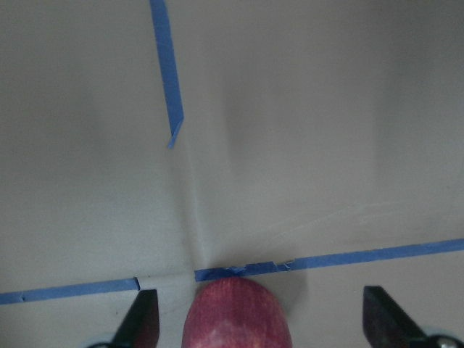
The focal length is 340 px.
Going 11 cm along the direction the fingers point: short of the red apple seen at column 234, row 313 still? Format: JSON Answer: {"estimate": false}
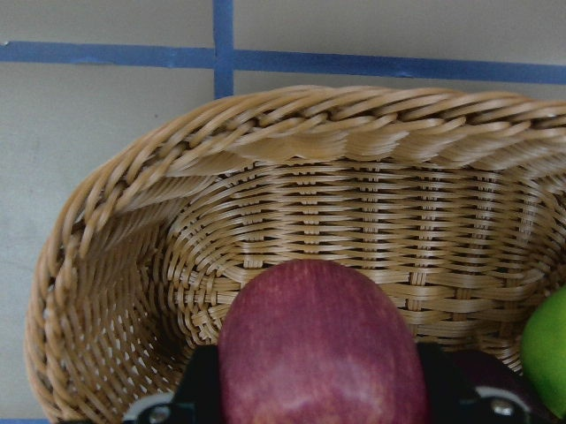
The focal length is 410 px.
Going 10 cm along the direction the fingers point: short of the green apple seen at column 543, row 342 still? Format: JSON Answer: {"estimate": false}
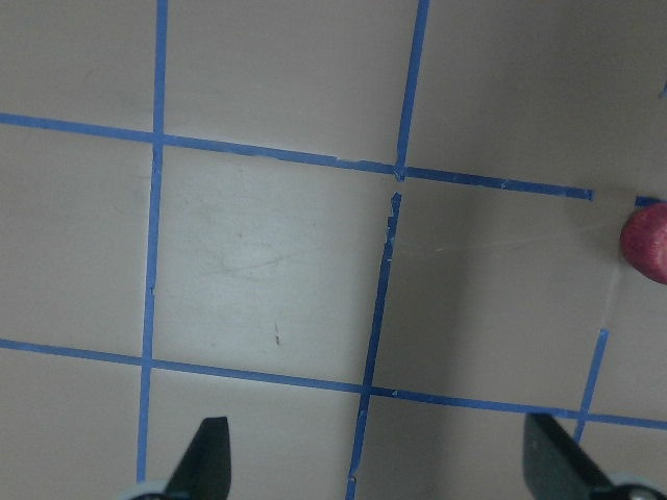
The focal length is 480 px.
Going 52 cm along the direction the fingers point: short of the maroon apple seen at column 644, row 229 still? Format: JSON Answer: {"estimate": false}
